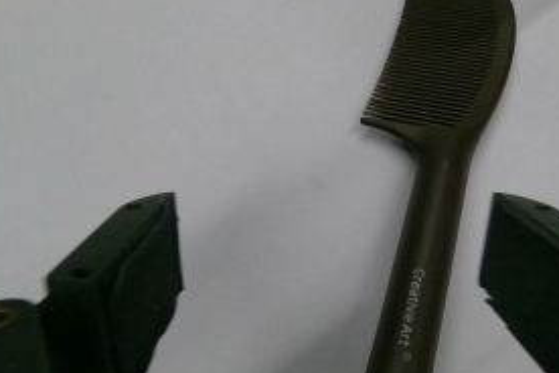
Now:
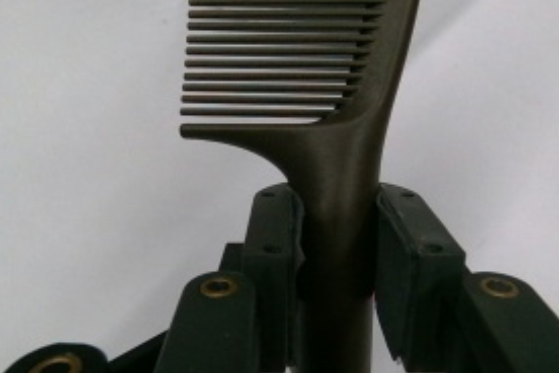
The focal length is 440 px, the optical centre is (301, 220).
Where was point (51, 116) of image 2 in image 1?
[176, 21]
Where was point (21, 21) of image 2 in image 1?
out of view
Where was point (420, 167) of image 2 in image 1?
[549, 109]
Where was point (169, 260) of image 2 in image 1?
[280, 162]
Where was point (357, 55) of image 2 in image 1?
moved
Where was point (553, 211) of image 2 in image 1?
out of view
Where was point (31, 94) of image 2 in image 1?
[159, 1]
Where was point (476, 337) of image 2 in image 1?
on the gripper
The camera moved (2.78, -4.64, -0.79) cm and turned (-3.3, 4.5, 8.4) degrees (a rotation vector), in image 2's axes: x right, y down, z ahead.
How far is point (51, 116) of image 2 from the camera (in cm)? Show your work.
Same point in image 1: (176, 21)
Lens distortion: small
Corrected for the turn = (176, 21) rotated by (3.3, -4.5, -8.4) degrees = (102, 8)
Shift in y = 8 - 116 = -108 px
Pixels from centre = 8 - 220 = -212 px
Depth = (focal length * move down - pixels from centre * move ahead) / shift = (440 * (-4.64) - (-212) * (-0.79)) / (-108) = (-2041.6 - 167.48) / (-108) = -2209.08 / (-108) = 20.5 cm
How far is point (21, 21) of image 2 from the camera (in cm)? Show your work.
Same point in image 1: out of view, so can't triangulate
Depth ≈ 22.7 cm
